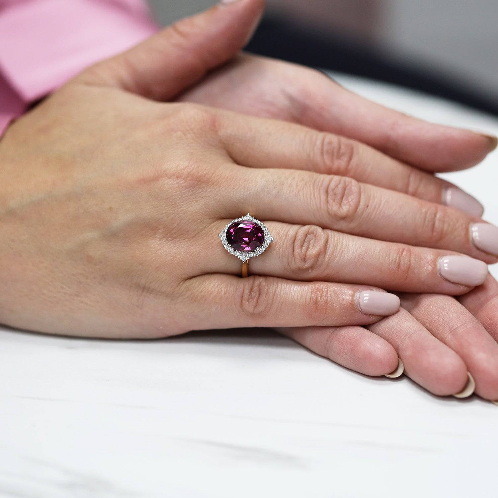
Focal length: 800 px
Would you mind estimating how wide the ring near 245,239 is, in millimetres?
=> 20 millimetres
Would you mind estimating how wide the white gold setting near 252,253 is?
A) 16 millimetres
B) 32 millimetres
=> A)
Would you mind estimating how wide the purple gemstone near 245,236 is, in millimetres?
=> 11 millimetres
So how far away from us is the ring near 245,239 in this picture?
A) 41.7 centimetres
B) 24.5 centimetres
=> B)
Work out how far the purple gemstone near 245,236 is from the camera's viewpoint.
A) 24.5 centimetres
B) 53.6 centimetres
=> A)
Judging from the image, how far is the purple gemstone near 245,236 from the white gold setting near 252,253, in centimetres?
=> 0.6 centimetres
